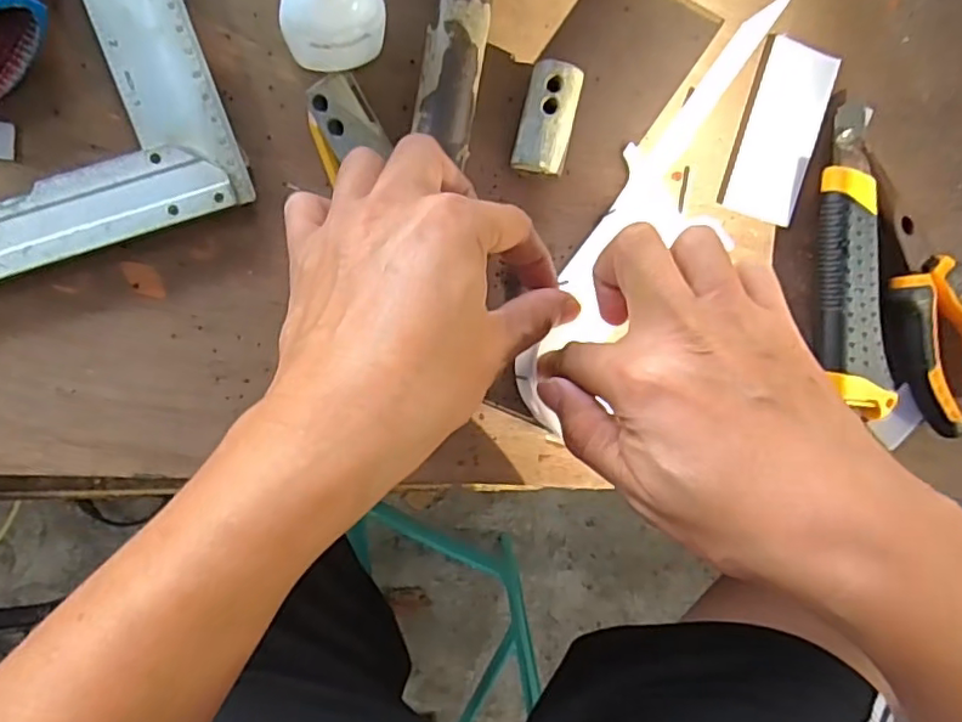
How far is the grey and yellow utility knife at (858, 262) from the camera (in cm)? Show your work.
Opposite edges: (837, 109), (870, 422)
Actual span across the line of sight ≈ 17.0 cm
Span in pixels = √((870 − 837)² + (422 − 109)²) = 315 px
Focal length ≈ 680 px
Depth = focal length × actual span ÷ span in pixels = 680 × 17.0 ÷ 315 = 36.7 cm
